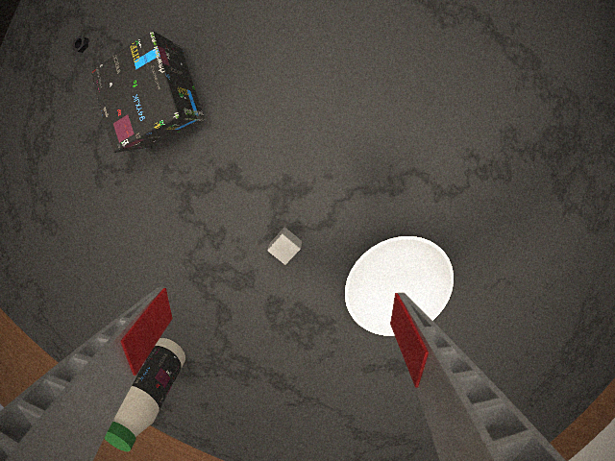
I want the one farther from the camera, the box seen at column 146, row 93 or the bottle seen at column 146, row 394.
Answer:
bottle
Can you tell me whether the nut seen at column 83, row 44 or point column 560, row 232 is closer to the camera?
Answer:
nut seen at column 83, row 44
Has the block seen at column 284, row 246 got more than 0.2 metres of space between it and the camera? Write 1 for yes and 0 for no.
Answer:
1
does the bowl seen at column 398, row 274 sit closer to the lens than point column 8, row 301 does
Write 1 for yes and 0 for no.
Answer:
1
What's the camera depth reading for point column 250, row 121 in m? Digits only.
Answer:
0.236
What depth does the camera see point column 198, row 276 at in m? Digits only.
Answer:
0.282
Tell me which of point column 30, row 216 and point column 202, row 51 is more distant from the lens.
Answer:
point column 30, row 216
Check: point column 253, row 331 nearer than 0.2 metres to camera? Write 1 for yes and 0 for no.
Answer:
0
